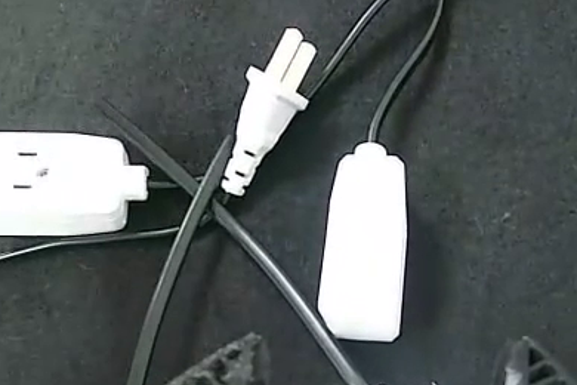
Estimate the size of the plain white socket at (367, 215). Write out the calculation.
True size ≈ 5.7 cm
Endpoints: (357, 339), (373, 143)
Apparent size = √((373 − 357)² + (339 − 143)²) = 197 px
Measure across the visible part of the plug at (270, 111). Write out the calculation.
True size ≈ 4.6 cm
Endpoints: (258, 168), (290, 28)
Apparent size = √((290 − 258)² + (168 − 28)²) = 144 px
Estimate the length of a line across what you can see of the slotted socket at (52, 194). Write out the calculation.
True size ≈ 3.4 cm
Endpoints: (52, 132), (52, 236)
Apparent size = 236 − 132 = 104 px
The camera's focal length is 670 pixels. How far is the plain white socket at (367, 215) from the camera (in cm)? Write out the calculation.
Distance from the camera = focal length × true size / apparent size = 670 × 5.7 / 197 = 19.4 cm
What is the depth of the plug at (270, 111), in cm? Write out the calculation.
Distance from the camera = focal length × true size / apparent size = 670 × 4.6 / 144 = 21.4 cm
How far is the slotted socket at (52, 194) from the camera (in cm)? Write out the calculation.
Distance from the camera = focal length × true size / apparent size = 670 × 3.4 / 104 = 21.9 cm
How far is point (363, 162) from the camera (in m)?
0.191
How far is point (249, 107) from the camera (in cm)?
21.3
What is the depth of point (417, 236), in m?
0.205
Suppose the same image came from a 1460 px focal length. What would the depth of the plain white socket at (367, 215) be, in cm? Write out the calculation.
Distance from the camera = focal length × true size / apparent size = 1460 × 5.7 / 197 = 42.2 cm
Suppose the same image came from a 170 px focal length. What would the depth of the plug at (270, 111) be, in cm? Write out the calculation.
Distance from the camera = focal length × true size / apparent size = 170 × 4.6 / 144 = 5.4 cm
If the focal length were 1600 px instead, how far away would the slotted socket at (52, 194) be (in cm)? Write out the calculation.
Distance from the camera = focal length × true size / apparent size = 1600 × 3.4 / 104 = 52.3 cm
